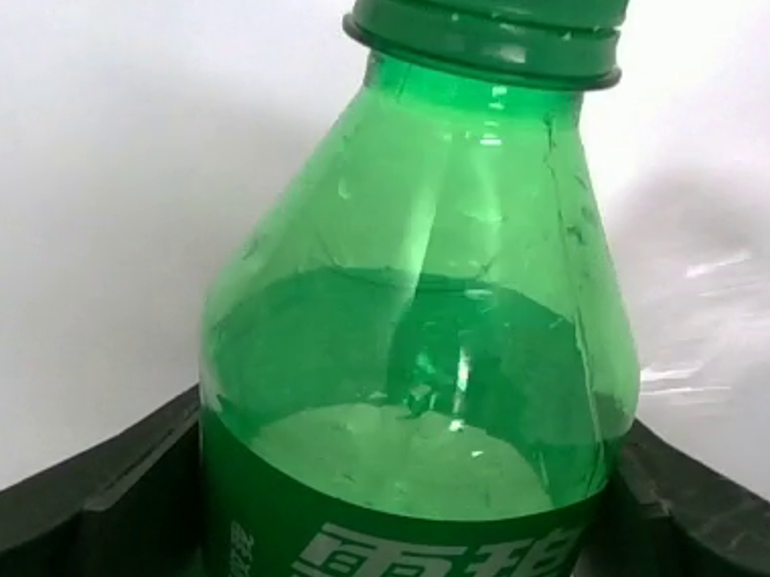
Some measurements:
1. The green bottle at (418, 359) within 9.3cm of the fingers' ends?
yep
